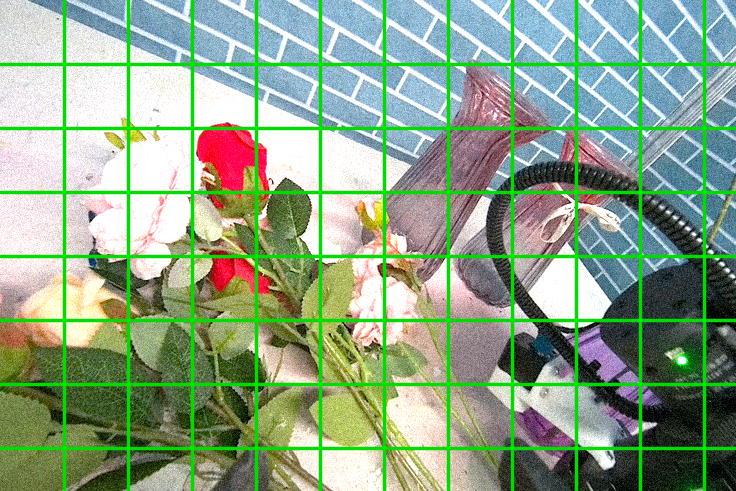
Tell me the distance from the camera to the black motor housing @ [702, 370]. approximately 152 mm
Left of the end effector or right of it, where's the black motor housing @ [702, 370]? right
